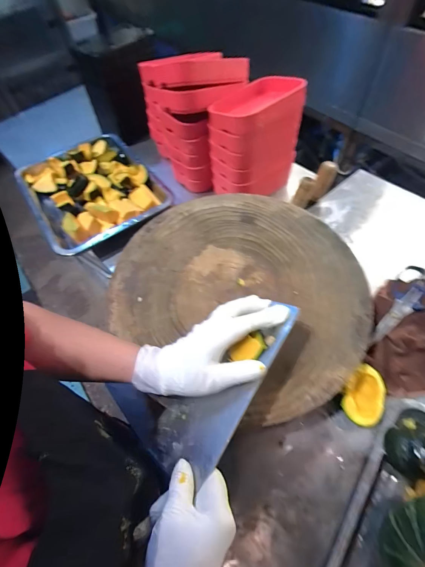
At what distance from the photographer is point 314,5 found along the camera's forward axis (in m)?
1.051

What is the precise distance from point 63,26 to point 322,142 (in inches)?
65.12

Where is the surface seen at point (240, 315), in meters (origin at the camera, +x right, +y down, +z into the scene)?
(0.034, 0.038, 0.357)

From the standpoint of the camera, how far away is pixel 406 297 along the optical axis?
1.713 ft

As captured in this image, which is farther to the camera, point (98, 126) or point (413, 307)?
point (98, 126)

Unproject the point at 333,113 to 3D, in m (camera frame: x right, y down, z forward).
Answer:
(0.521, -0.736, 1.286)

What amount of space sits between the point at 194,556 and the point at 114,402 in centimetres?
30.5

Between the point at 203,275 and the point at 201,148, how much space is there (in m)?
0.321

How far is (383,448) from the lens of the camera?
425 millimetres

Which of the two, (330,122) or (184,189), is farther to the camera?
(330,122)

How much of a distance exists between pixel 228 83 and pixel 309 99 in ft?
3.032

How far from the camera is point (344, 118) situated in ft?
4.070

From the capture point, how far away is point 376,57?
1.054 metres

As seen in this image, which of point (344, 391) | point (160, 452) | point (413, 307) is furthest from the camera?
point (413, 307)

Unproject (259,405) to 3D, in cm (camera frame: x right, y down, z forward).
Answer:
(6.0, 15.7, 38.1)

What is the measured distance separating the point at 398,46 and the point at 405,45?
19 millimetres

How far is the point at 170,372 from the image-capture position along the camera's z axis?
340mm

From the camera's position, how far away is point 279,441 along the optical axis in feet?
1.506

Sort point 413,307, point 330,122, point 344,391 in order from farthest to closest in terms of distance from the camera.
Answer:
point 330,122 → point 413,307 → point 344,391

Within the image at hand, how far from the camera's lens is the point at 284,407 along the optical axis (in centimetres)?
37.7

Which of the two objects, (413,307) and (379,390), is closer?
(379,390)

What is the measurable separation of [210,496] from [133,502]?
0.076 m

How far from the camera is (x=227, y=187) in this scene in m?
0.676
